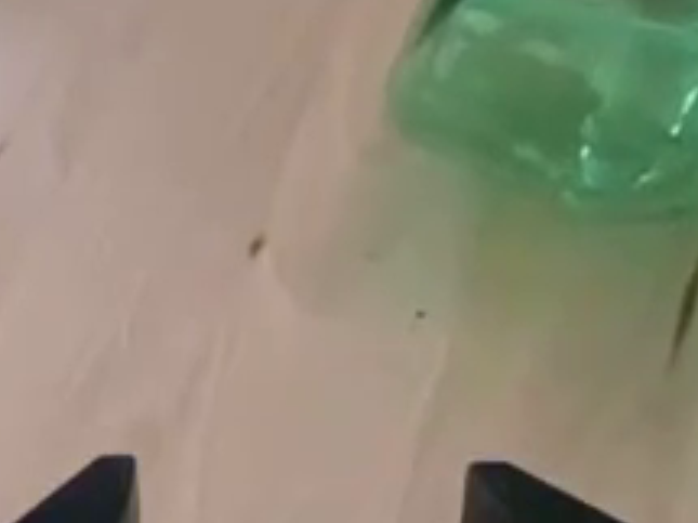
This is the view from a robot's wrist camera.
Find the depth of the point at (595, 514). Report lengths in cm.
Approx. 9.4 centimetres
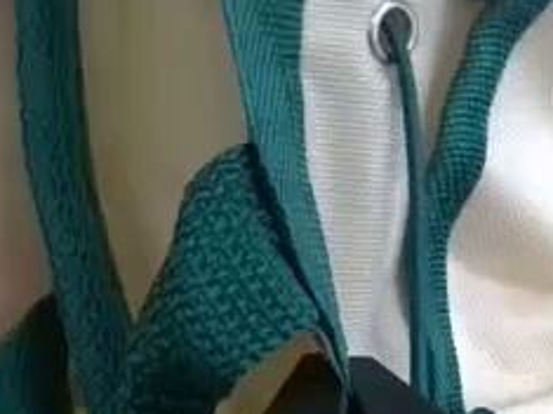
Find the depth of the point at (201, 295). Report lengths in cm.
Approx. 10.4 centimetres
